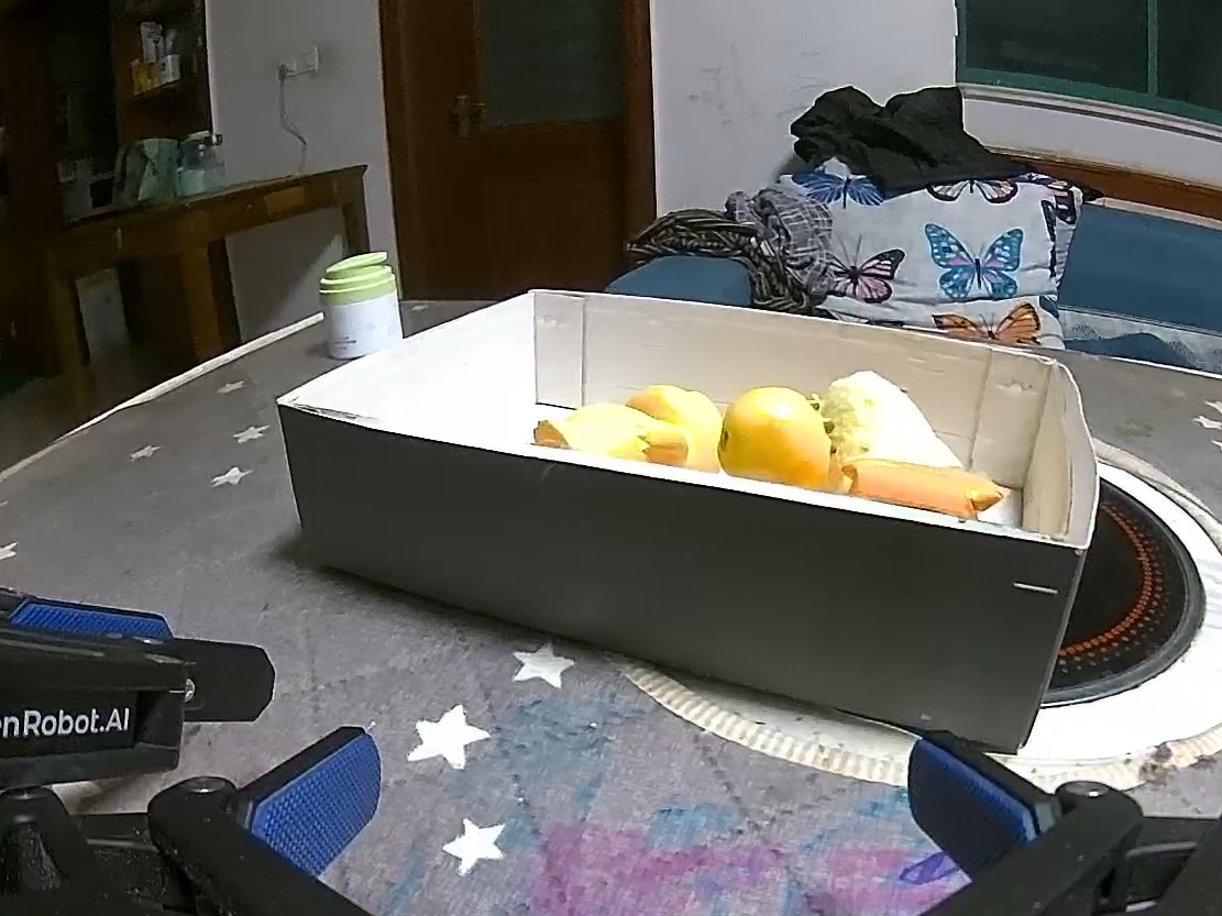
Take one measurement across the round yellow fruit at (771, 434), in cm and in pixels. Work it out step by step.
Real span ≈ 3.7 cm
Opposite edges: (723, 426), (831, 444)
Span in the image = sqrt((831 - 723)^2 + (444 - 426)^2) = 109 px
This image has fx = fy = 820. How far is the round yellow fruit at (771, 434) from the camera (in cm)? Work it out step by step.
Depth = focal length * real span / span in the image = 820 * 3.7 / 109 = 27.8 cm
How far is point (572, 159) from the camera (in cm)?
232.5
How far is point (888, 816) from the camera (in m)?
0.20
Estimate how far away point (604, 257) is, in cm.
242.5
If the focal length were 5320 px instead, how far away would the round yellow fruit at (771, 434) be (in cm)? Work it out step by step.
Depth = focal length * real span / span in the image = 5320 * 3.7 / 109 = 180.6 cm
